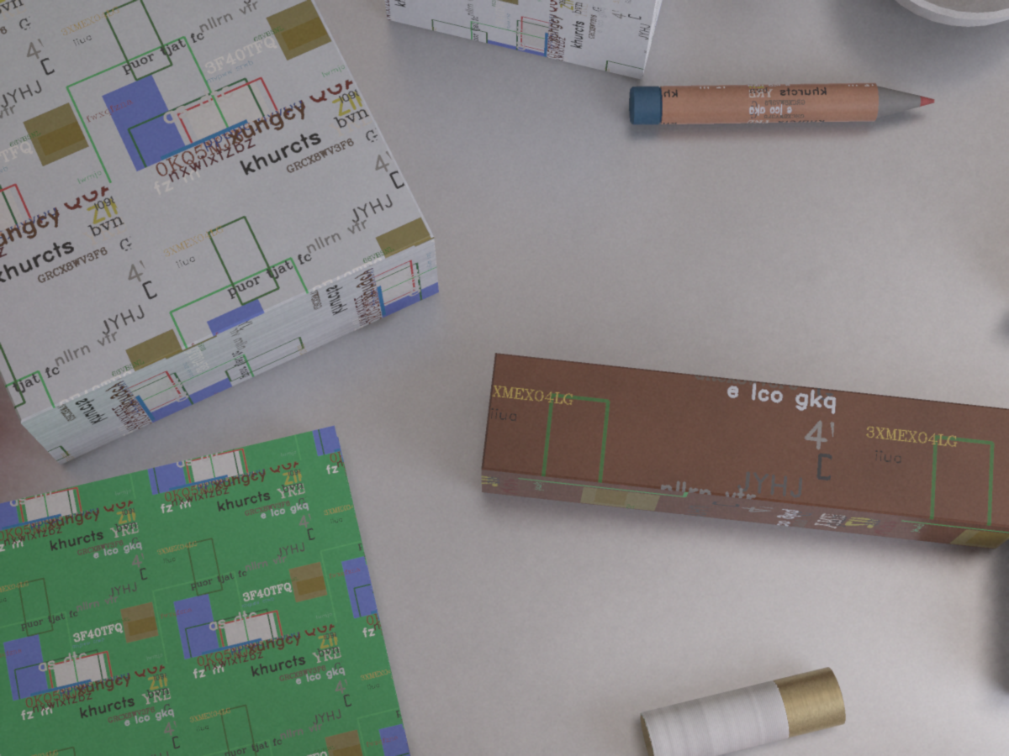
What's the depth to the box at pixel x=747, y=451?
approximately 65.8 cm
Length of the straight line joining the marker at pixel x=767, y=103 and the box at pixel x=747, y=451?
approximately 14.9 cm
How far off is the battery at pixel x=746, y=716 from the spot at x=671, y=253?
approximately 18.3 cm
Estimate the real-world distance between the spot at x=52, y=125 and the spot at x=365, y=664.
approximately 22.4 cm
Depth reading at the spot at x=52, y=125?
approximately 66.6 cm
Find the depth of the battery at pixel x=746, y=716.
approximately 64.8 cm
Quick one: depth of the spot at x=192, y=620?
approximately 66.0 cm
Is distance camera to the marker at pixel x=767, y=103 smaller than 200 cm? Answer yes or no.
yes
